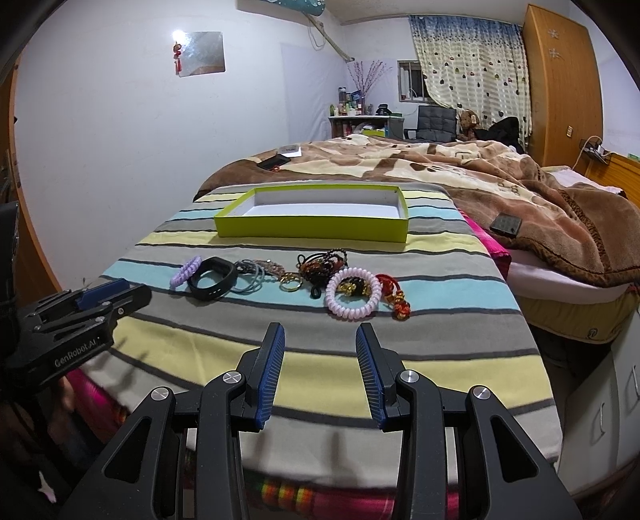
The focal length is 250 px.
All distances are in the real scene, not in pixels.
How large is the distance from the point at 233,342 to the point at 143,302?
0.278ft

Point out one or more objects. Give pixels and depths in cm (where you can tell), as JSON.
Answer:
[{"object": "pink coil bracelet", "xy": [352, 300]}, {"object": "red knotted charm", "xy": [398, 298], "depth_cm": 20.8}]

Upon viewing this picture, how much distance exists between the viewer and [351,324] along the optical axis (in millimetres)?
199

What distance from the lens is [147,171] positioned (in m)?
1.21

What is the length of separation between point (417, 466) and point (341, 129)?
9.918 ft

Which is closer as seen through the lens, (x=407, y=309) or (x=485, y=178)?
(x=407, y=309)

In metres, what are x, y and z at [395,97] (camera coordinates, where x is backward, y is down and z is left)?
(-2.246, -1.975, -0.891)

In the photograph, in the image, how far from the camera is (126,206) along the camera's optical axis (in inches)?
46.26

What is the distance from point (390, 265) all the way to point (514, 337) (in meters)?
0.15

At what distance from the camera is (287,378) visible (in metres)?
0.16

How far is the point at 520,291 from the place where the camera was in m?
0.43

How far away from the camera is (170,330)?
7.76 inches

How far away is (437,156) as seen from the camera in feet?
3.41

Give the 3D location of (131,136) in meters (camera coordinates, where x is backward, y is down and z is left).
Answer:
(-1.019, -0.817, 1.155)

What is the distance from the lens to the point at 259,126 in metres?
1.78

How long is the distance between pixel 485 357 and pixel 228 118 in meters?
2.01

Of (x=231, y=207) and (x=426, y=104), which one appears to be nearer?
(x=231, y=207)

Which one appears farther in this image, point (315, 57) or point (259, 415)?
point (315, 57)
